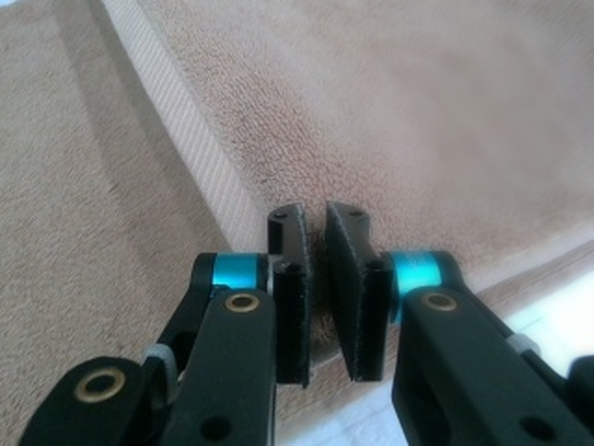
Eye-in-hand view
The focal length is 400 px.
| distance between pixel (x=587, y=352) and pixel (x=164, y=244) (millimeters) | 167 |
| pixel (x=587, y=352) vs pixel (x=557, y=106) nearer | pixel (x=587, y=352) |
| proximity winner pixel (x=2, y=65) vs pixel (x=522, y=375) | pixel (x=522, y=375) |
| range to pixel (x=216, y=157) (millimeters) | 165 |
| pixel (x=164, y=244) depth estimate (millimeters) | 176 |
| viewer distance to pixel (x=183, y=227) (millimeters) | 180 |
